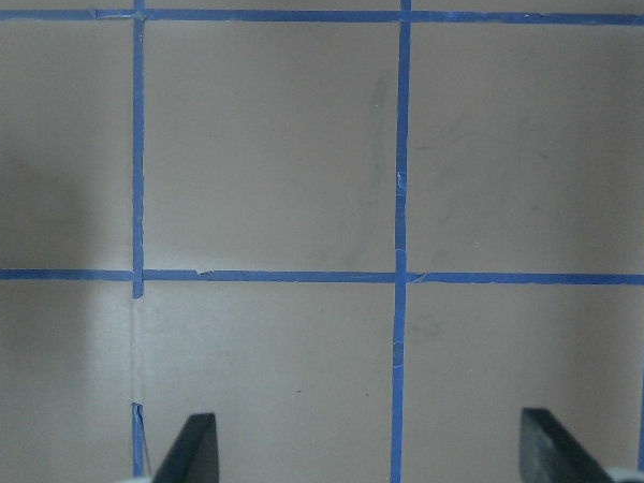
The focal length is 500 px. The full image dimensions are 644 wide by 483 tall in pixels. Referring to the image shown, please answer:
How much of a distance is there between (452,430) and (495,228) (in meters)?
0.198

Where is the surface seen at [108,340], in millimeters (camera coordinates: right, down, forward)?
(-201, 94, 474)

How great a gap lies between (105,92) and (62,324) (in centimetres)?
22.1

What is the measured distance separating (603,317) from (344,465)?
28.6 cm

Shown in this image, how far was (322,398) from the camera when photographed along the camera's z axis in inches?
18.67

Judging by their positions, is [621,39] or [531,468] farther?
[621,39]

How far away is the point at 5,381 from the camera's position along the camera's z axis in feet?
1.566

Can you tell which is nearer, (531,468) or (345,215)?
(531,468)

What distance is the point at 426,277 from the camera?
18.35 inches

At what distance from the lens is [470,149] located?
18.05 inches

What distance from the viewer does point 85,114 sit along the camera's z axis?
462 millimetres

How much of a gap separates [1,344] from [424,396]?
40.5 cm

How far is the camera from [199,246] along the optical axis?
0.467 meters

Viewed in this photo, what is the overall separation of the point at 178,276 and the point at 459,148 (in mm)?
289

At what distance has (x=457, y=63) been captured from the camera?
0.454m

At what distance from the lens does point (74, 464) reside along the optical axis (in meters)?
0.481

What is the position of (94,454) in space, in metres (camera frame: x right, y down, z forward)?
(-0.218, 0.205, 0.480)

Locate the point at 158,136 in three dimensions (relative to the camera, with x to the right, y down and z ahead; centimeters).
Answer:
(-15.2, -9.7, 46.2)

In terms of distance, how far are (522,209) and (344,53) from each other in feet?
0.724

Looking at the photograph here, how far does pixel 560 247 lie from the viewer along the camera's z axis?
1.516ft

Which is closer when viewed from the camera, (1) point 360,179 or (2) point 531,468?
(2) point 531,468
